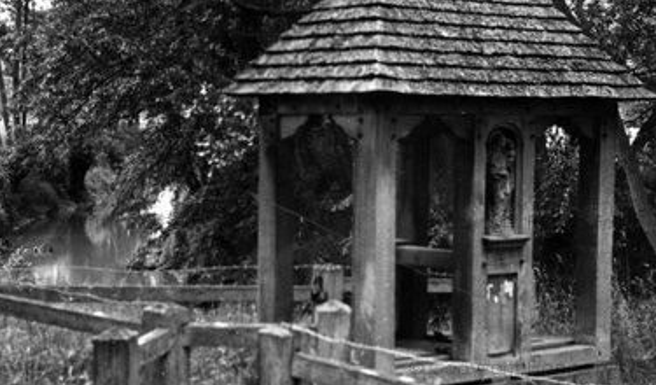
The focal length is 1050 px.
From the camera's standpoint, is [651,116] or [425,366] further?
[651,116]

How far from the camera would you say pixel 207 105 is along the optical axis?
13.0 m

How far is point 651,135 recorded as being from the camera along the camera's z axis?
14810mm

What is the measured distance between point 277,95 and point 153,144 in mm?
6811

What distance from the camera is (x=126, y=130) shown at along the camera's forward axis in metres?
18.6

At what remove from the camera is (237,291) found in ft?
28.2

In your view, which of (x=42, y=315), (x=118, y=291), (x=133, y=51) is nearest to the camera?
(x=42, y=315)

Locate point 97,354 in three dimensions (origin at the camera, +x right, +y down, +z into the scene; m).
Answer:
(-1.16, 0.81, 5.21)

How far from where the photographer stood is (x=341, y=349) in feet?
18.9

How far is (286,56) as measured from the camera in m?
7.79

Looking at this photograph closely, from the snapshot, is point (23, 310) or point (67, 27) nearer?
point (23, 310)

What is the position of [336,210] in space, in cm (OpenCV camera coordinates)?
(12, 25, 1410)

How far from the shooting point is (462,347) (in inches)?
303

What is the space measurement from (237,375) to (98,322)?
42.9 inches

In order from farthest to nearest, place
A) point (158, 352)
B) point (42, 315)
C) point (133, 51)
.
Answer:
point (133, 51), point (42, 315), point (158, 352)

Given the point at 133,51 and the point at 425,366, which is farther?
the point at 133,51

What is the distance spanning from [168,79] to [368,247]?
6861 millimetres

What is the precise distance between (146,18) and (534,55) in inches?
291

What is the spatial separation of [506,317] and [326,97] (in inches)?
84.9

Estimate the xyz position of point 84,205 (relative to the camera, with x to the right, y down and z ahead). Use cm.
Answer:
(-727, 39, 3105)

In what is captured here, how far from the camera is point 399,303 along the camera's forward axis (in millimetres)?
9094

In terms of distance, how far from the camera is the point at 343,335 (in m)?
5.89

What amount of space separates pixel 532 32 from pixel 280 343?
4.13 metres
